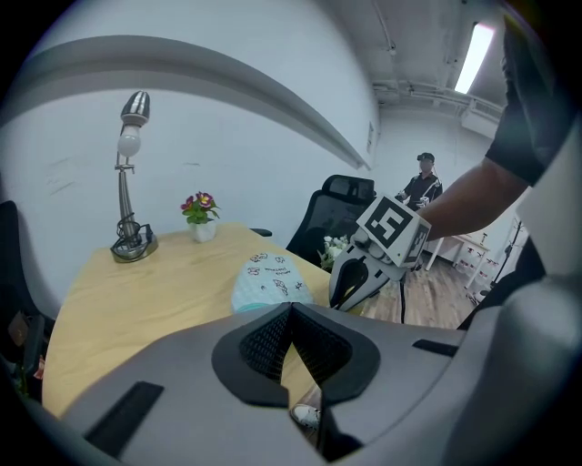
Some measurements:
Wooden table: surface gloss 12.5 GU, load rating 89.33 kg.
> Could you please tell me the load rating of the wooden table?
89.33 kg
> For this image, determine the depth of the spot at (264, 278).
around 19.0 centimeters
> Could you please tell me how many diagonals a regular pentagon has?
A regular pentagon has five diagonals.
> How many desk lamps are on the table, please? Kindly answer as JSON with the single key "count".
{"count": 1}
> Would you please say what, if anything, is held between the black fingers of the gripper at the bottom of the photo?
The gripper does not appear to be holding anything between its black fingers.
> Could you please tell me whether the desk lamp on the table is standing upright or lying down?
The desk lamp is standing upright.
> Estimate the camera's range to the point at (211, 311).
around 18.9 centimeters
